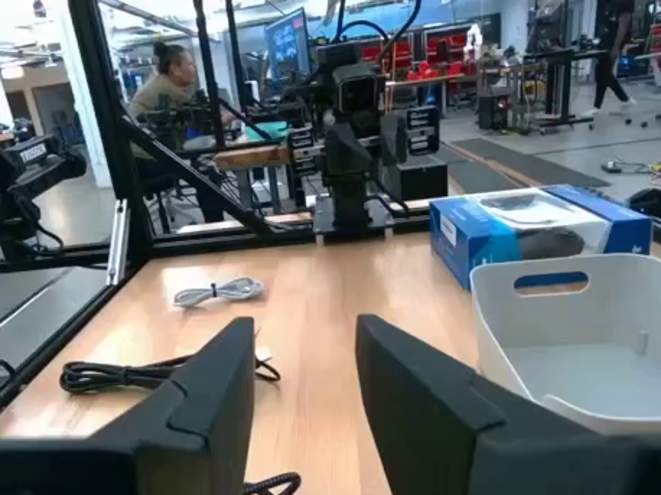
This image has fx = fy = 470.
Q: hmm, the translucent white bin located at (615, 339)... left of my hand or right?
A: Relative to the gripper, the translucent white bin located at (615, 339) is on the right.
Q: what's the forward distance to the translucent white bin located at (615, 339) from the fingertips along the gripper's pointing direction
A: To be level with the translucent white bin located at (615, 339), the gripper must still advance 253 mm.
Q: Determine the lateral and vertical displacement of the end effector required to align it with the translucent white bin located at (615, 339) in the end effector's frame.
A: The sideways and vertical offset from the gripper's axis to the translucent white bin located at (615, 339) is 287 mm to the right and 148 mm down.
